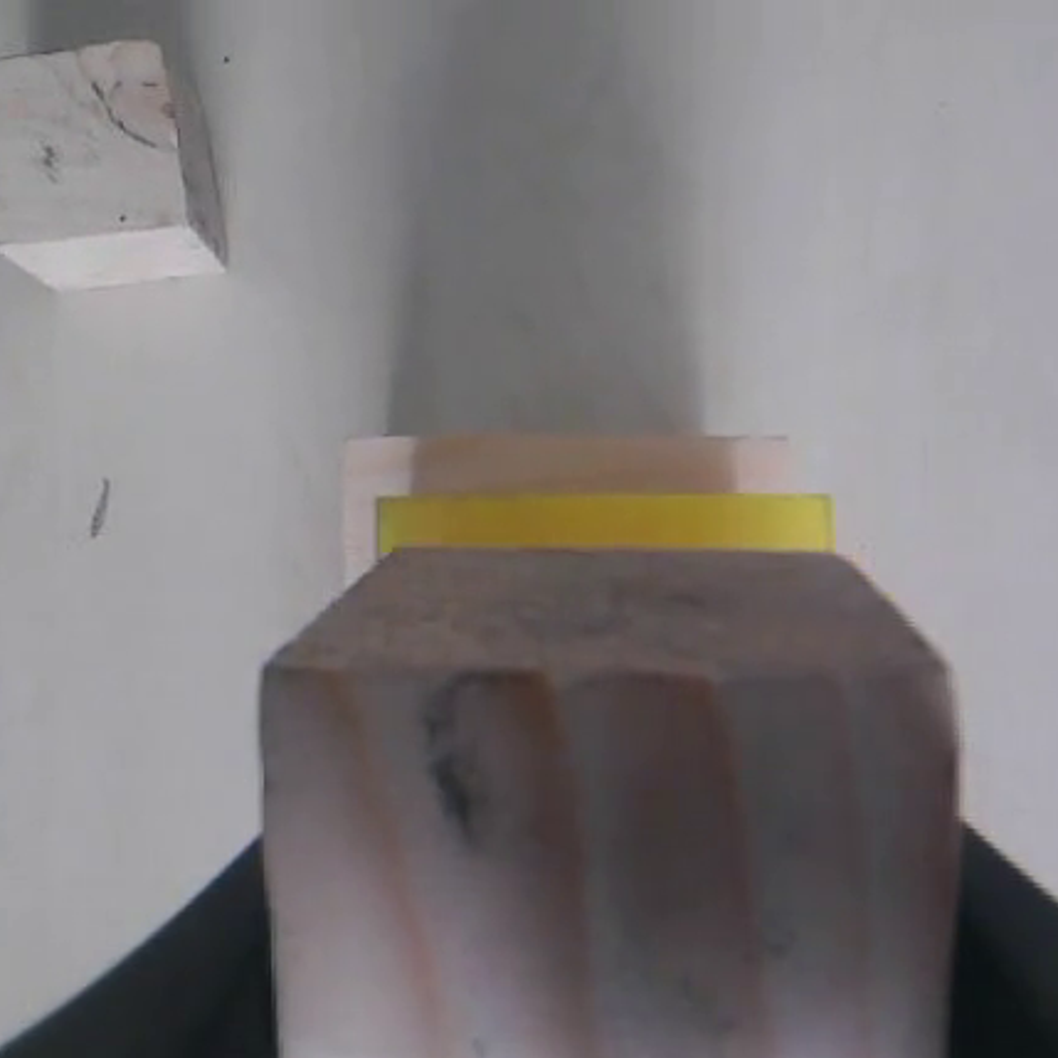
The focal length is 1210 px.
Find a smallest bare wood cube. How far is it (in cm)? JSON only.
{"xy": [612, 832], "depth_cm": 7.7}
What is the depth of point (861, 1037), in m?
0.078
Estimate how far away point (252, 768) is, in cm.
30.0
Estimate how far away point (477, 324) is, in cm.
31.3
